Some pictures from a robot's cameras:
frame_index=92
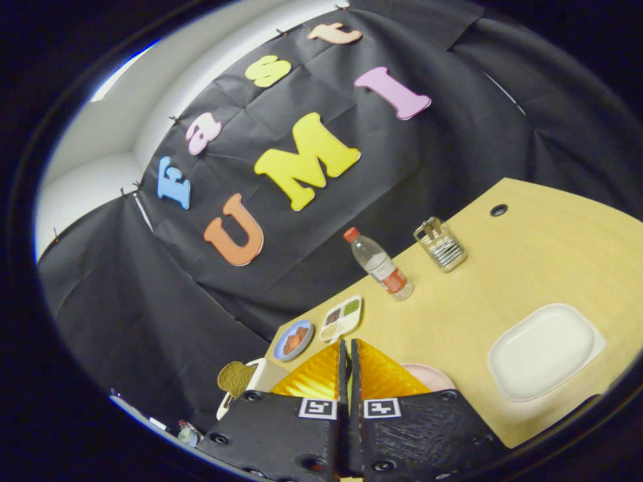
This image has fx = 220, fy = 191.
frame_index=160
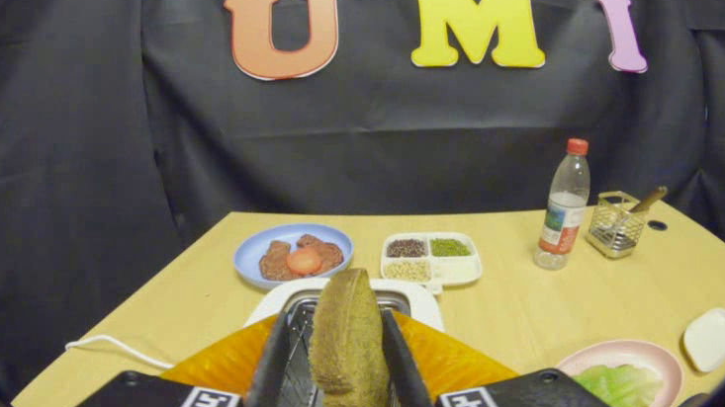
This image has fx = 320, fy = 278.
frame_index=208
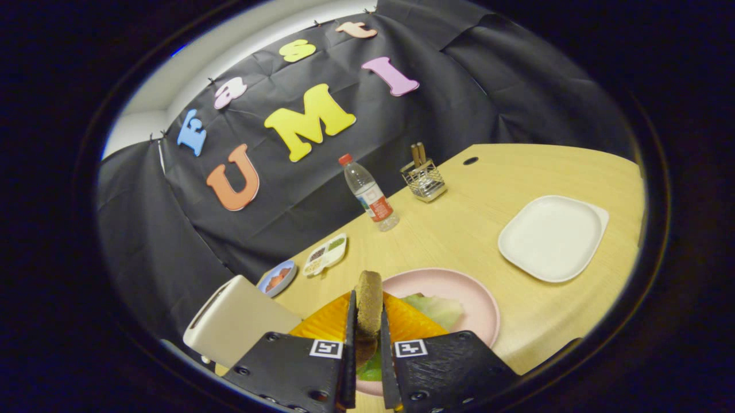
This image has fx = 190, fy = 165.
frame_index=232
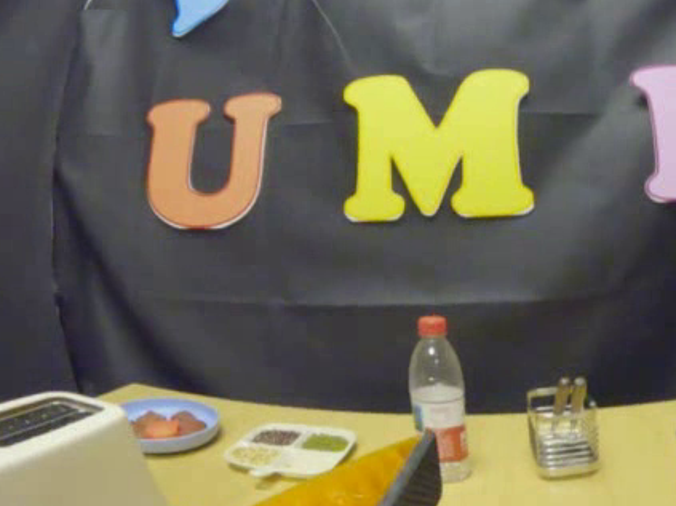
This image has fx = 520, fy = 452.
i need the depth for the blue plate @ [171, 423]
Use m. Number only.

0.756

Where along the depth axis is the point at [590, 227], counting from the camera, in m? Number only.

0.846

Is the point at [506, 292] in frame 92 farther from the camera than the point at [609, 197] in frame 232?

No

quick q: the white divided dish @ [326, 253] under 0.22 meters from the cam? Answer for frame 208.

No

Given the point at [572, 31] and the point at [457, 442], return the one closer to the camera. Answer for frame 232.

point at [457, 442]

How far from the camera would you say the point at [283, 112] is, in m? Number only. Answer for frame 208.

0.685

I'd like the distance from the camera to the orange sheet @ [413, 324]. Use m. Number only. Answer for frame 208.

0.086

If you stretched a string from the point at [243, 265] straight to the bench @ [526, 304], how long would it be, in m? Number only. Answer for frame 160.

0.444

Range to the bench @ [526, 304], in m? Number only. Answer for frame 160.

0.382

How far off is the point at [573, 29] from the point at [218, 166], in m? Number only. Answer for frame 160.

1.109

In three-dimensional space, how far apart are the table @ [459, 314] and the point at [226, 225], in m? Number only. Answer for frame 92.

1.003

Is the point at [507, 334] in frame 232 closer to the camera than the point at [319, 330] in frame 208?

No

